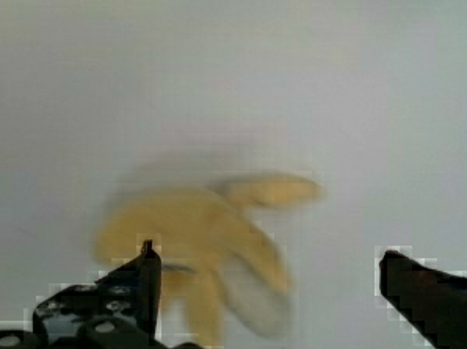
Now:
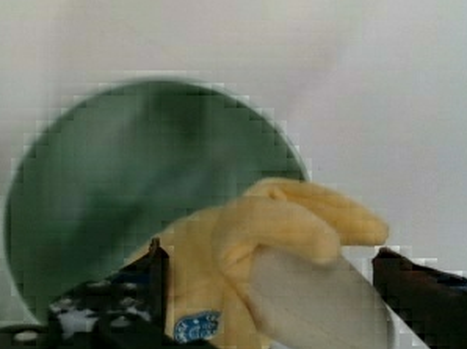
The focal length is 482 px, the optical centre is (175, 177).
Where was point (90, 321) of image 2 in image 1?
on the gripper
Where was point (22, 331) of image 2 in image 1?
on the gripper
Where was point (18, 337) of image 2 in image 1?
on the gripper
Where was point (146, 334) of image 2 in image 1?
on the gripper
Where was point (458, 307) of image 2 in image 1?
on the gripper
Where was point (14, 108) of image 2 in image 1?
out of view
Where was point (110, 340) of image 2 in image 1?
on the gripper
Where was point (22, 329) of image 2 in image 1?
on the gripper
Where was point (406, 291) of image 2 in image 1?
on the gripper
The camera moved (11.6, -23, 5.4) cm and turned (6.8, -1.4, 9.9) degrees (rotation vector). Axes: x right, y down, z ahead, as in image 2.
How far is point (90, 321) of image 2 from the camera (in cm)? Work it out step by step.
In image 1: it moves with the camera, so can't triangulate
Depth ≈ 10.6 cm
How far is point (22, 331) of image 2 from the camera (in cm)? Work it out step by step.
In image 1: it moves with the camera, so can't triangulate
Depth ≈ 9.8 cm
